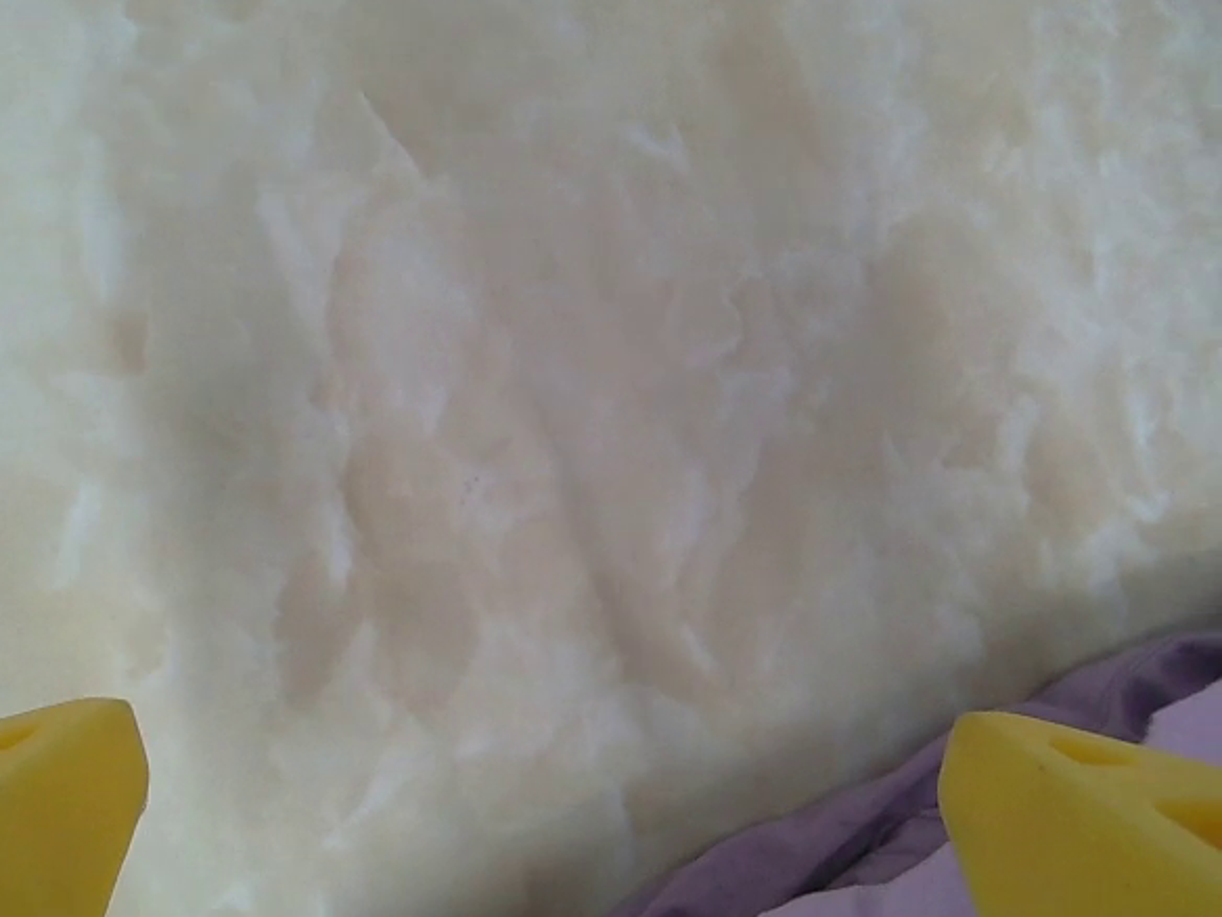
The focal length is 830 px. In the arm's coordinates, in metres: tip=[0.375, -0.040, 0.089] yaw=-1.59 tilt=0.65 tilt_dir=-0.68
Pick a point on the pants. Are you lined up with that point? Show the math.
Pants: at (867, 848)
Going straight down, the gripper lands at: (380, 634)
Error right in the picture ≈ 0.116 m
Error up in the picture ≈ -0.057 m
Picture right, in the arm's axes = (cos(yaw), sin(yaw)) = (cos(-1.59), sin(-1.59)) = (-0.019, -1.000)
Picture up, in the arm's axes = (-sin(yaw), cos(yaw)) = (1.000, -0.019)
Move = error right × picture right + error up × picture up = 0.116 × (-0.019, -1.000) + (-0.057) × (1.000, -0.019) = (-0.059, -0.115) m
Target = tip + move = (0.375, -0.040) + (-0.059, -0.115) = (0.316, -0.155) m
Distance to move = √((-0.059)² + (-0.115)²) = 0.129 m
Lined up (within 0.02 m)? 0.129 ≥ 0.02, so no
